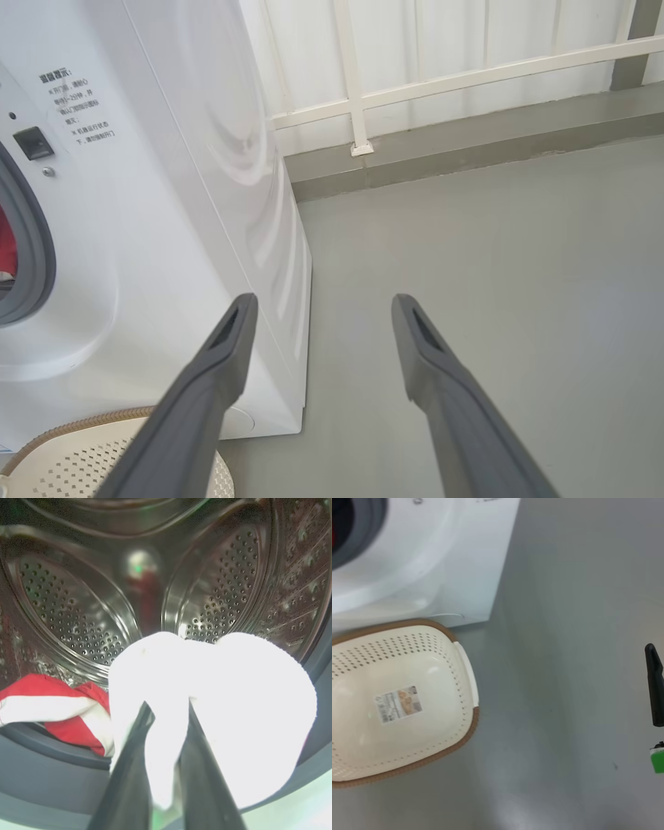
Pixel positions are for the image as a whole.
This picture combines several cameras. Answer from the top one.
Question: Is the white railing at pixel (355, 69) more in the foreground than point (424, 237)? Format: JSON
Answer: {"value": false}

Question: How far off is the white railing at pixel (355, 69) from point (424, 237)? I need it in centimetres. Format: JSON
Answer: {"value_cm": 49.6}

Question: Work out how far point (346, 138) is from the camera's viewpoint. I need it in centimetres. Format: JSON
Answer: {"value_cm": 107.3}

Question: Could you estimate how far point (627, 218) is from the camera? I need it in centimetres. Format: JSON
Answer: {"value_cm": 70.1}

